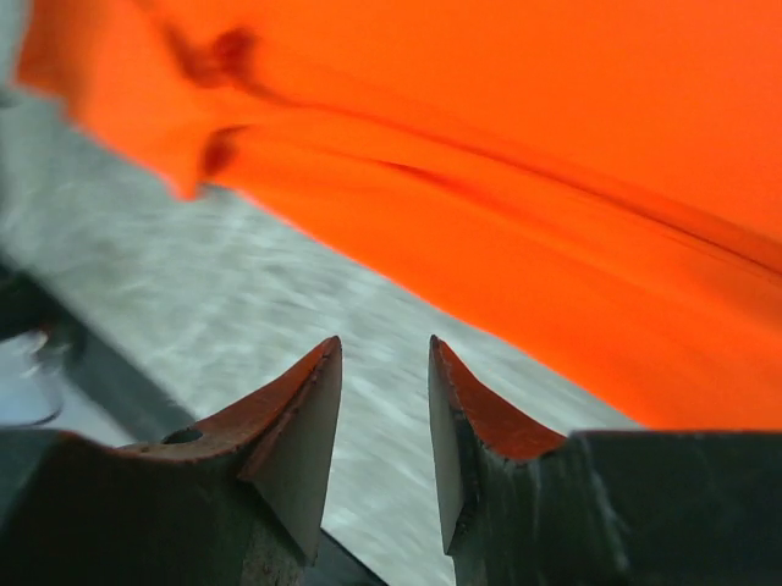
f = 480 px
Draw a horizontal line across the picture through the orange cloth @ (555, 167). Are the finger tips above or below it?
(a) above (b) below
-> (b) below
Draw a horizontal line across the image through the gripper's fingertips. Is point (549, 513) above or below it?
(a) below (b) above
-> (a) below
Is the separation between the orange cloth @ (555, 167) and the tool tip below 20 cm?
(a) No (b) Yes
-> (b) Yes
